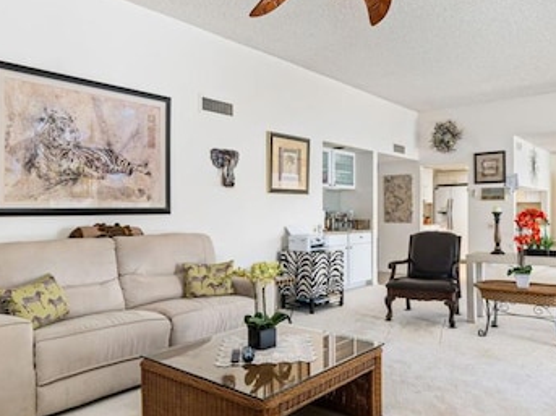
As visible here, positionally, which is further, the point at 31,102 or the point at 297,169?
the point at 297,169

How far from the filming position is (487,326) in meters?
4.04

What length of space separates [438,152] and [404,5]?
424cm

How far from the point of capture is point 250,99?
5279mm

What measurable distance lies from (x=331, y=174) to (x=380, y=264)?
109 inches

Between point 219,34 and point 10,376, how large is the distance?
3585 millimetres

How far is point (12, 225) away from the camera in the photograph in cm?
370

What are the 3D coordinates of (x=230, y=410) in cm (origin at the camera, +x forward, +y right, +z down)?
(203, -18, 87)

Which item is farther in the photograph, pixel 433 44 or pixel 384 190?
pixel 384 190

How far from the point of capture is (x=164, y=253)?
4110mm

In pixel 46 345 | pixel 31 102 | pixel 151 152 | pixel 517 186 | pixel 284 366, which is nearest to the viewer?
pixel 284 366

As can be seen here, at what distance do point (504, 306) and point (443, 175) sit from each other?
601cm

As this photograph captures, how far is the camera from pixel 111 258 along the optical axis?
12.5 feet

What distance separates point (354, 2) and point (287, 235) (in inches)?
110

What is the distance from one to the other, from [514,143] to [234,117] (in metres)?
4.57

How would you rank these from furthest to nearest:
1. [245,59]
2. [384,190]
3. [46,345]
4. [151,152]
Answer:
[384,190], [245,59], [151,152], [46,345]

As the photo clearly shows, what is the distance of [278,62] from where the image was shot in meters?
5.56

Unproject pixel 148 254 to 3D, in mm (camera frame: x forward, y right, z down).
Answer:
(4010, -1025, 385)

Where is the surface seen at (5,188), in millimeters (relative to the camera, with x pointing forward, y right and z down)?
(3655, -1894, -141)

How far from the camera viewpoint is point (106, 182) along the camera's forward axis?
4.15 m

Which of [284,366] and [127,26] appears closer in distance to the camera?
[284,366]

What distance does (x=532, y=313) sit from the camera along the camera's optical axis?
479 centimetres

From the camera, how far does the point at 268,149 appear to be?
17.9 ft
